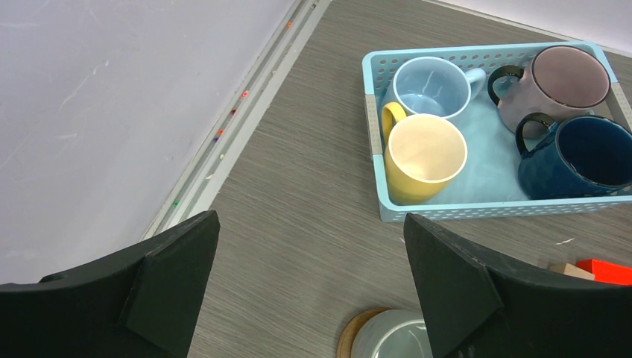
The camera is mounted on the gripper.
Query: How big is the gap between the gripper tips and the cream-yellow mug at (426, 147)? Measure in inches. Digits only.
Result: 9.2
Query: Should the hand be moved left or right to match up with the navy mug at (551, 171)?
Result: right
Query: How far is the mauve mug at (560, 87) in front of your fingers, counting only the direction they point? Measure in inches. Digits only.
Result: 9.4
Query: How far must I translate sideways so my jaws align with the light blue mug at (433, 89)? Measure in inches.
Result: right: 6.2
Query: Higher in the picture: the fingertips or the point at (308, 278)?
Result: the fingertips
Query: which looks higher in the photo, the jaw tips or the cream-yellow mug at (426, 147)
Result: the cream-yellow mug at (426, 147)
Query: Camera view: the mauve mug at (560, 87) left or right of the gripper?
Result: right
